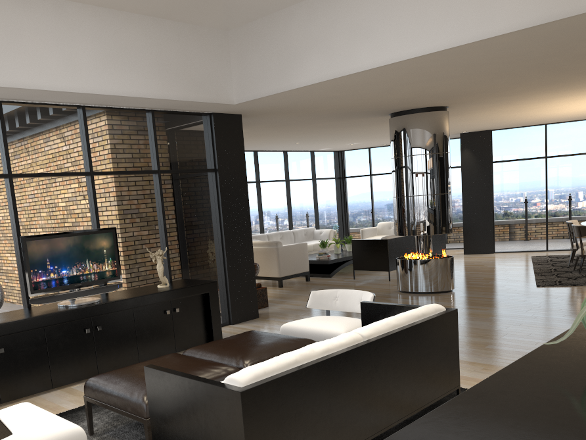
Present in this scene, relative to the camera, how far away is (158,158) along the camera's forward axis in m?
6.91

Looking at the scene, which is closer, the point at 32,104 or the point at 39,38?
the point at 39,38

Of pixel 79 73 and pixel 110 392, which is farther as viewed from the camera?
pixel 79 73

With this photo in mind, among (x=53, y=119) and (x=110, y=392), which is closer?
(x=110, y=392)

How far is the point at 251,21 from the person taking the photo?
6.70m

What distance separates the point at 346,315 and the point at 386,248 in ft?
9.62

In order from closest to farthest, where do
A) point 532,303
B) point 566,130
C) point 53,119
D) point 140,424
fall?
point 140,424 < point 53,119 < point 532,303 < point 566,130

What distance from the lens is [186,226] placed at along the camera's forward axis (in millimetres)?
7228

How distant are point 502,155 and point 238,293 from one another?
8066 millimetres

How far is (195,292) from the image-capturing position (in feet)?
20.7

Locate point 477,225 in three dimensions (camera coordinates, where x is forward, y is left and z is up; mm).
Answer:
(13351, -4185, -149)

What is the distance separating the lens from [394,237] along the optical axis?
10549mm

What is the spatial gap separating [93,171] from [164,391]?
12.8 ft

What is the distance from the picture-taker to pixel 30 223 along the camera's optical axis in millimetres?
5828

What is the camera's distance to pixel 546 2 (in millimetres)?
4566

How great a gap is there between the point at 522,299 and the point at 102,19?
6138mm

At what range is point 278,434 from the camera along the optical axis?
2726 mm

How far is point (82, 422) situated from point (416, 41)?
424 centimetres

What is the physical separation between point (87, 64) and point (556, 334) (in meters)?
5.37

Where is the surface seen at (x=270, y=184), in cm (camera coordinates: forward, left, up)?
(1388, 54, 82)

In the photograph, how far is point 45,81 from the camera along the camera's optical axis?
537cm

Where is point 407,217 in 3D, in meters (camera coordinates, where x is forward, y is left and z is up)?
(8.86, -1.73, 0.03)

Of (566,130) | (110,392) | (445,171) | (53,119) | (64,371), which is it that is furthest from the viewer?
(566,130)
